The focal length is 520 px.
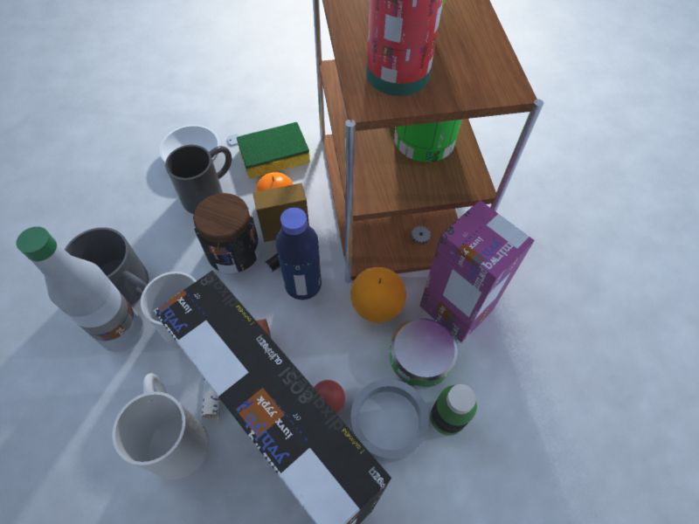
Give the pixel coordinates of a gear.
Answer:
[422, 237]

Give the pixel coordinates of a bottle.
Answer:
(83, 292)

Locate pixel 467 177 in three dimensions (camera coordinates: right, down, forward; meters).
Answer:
(0.144, -0.104, 0.634)

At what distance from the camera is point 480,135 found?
88.5 centimetres

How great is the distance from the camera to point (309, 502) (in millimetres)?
340

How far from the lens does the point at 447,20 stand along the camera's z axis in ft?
1.81

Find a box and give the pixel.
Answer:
(275,404)

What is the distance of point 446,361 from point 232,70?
2.192 ft

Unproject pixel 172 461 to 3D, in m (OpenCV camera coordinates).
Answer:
(-0.185, 0.209, 0.540)

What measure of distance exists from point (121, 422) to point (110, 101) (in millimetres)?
616

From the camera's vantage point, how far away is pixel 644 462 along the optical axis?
622mm

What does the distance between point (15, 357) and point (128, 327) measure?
16.5cm

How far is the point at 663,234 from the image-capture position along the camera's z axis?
787mm

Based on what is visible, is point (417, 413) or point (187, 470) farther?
point (417, 413)

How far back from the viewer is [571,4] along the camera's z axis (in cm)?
107.0

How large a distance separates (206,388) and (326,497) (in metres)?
0.34

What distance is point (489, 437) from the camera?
63.5 cm

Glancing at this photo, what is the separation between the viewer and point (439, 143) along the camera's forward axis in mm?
612

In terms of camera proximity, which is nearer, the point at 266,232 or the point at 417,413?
the point at 417,413

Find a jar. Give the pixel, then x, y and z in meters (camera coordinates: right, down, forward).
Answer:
(226, 232), at (-0.158, -0.038, 0.666)
